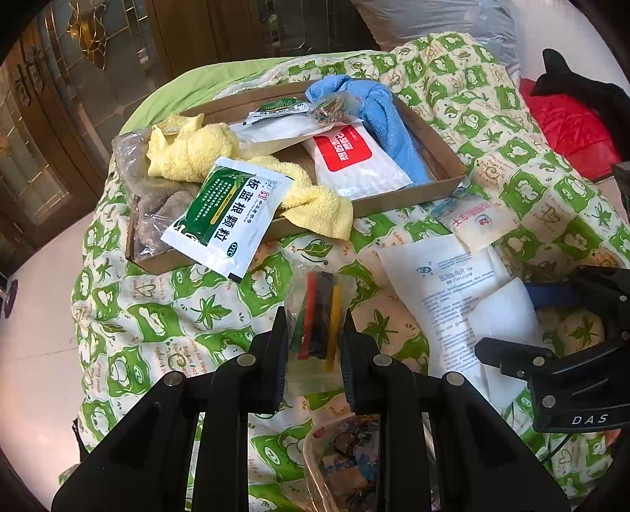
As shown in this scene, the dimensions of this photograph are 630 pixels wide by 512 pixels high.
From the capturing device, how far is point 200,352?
0.455 feet

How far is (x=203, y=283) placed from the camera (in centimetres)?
16.8

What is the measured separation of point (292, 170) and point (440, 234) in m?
0.14

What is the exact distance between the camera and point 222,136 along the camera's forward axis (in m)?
0.17

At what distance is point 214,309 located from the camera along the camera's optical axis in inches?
6.18

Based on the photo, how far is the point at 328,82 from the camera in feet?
0.75

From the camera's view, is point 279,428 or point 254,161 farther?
point 254,161

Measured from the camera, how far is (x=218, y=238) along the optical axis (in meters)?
0.14

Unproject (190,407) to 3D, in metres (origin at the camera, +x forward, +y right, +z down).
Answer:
(0.061, -0.040, 0.049)

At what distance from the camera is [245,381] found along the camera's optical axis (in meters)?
0.07

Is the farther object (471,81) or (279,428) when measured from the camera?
(471,81)

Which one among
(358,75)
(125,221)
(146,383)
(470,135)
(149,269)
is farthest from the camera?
(358,75)

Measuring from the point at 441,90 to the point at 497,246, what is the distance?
0.22 metres

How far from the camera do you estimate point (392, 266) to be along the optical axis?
0.568ft

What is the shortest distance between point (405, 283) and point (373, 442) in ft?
0.36

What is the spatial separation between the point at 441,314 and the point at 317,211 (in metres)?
0.11

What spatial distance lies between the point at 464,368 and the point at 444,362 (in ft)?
0.05

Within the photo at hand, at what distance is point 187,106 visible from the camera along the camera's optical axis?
0.950 ft

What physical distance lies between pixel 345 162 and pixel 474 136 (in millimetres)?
174

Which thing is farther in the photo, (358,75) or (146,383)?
(358,75)

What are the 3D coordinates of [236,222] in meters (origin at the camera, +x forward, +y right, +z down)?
(0.150, -0.048, -0.022)

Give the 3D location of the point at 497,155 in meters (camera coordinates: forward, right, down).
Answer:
(0.178, 0.189, -0.104)

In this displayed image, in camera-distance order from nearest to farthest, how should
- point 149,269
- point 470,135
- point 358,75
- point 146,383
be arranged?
point 146,383, point 149,269, point 470,135, point 358,75
